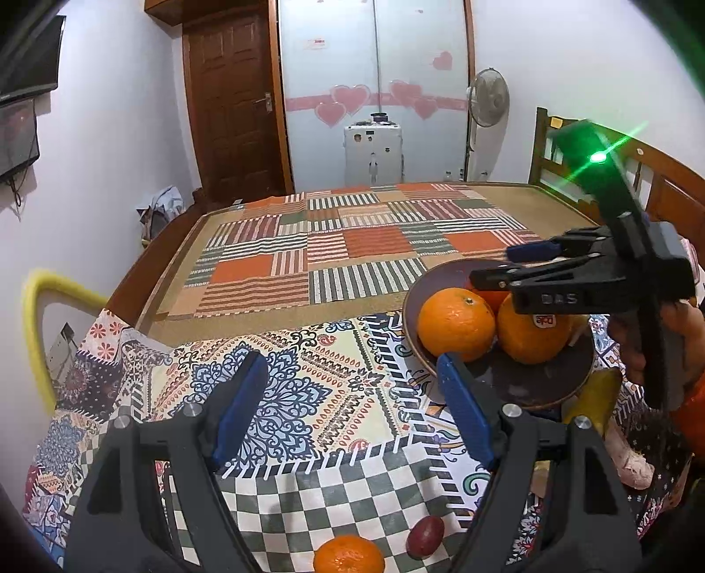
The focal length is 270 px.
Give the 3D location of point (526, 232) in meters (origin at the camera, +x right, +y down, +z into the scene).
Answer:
(0.624, -0.191, 0.822)

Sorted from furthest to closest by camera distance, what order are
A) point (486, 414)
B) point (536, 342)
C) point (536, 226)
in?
point (536, 226), point (536, 342), point (486, 414)

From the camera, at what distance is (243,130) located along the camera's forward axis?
2059mm

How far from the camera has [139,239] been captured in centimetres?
131.3

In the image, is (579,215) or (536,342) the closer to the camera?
(536,342)

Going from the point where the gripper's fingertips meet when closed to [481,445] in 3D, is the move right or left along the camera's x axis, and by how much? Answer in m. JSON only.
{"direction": "right", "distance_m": 0.039}

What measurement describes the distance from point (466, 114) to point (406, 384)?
7.575 ft

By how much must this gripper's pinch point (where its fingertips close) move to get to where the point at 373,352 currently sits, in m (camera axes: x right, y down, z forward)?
(0.018, 0.024, 0.103)

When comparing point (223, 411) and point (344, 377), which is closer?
point (223, 411)

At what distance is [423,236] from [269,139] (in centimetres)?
206.6

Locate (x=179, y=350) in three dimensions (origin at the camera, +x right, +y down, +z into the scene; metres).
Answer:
(-0.187, 0.070, 0.243)

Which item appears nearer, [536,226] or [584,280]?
[584,280]

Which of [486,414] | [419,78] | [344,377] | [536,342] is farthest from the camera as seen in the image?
[419,78]

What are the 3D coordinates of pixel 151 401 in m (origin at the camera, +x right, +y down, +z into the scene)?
(-0.194, 0.111, 0.189)

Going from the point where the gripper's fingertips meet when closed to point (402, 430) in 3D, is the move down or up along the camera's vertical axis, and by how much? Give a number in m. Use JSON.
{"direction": "down", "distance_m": 0.069}

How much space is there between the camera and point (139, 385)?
0.645 ft

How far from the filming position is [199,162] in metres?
2.13

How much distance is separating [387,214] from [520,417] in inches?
36.35

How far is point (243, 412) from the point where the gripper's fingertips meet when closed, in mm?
63

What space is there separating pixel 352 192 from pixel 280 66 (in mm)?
1213

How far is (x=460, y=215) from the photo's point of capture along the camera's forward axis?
36.56 inches

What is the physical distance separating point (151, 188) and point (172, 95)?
1.05 meters

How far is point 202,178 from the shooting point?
222.7 centimetres

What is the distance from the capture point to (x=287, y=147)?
1.72 m

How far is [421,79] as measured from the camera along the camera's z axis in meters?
1.56

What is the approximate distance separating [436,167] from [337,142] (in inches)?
32.65

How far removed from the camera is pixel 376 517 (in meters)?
0.12
